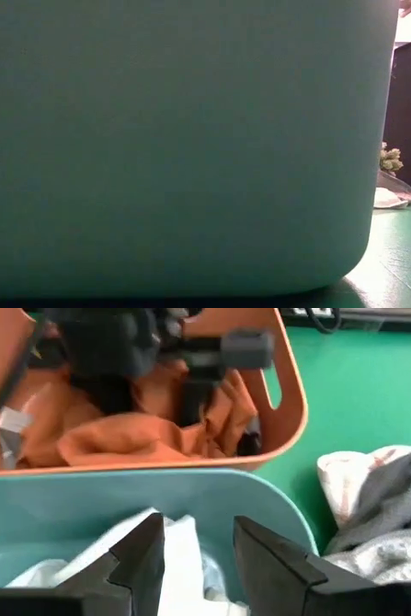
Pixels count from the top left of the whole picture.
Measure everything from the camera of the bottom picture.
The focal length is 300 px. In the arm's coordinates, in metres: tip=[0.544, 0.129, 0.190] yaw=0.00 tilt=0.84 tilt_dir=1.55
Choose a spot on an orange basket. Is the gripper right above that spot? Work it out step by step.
Orange basket: at (283, 409)
Going straight down, the gripper lands at: (183, 578)
Gap right in the image: about 0.075 m
Gap up in the image: about 0.115 m
Image right, in the arm's axes = (cos(yaw), sin(yaw)) = (cos(0.00), sin(0.00)) = (1.000, 0.000)
Image up, in the arm's axes = (-sin(yaw), cos(yaw)) = (0.000, 1.000)
Move = gap right * image right + gap up * image up = 0.075 * (1.000, 0.000) + 0.115 * (0.000, 1.000) = (0.075, 0.115) m
New position = tip + move = (0.544, 0.129) + (0.075, 0.115) = (0.619, 0.244) m
Length of the move = sqrt(0.075^2 + 0.115^2) = 0.137 m
Lined up (within 0.02 m)? 0.137 >= 0.02, so no
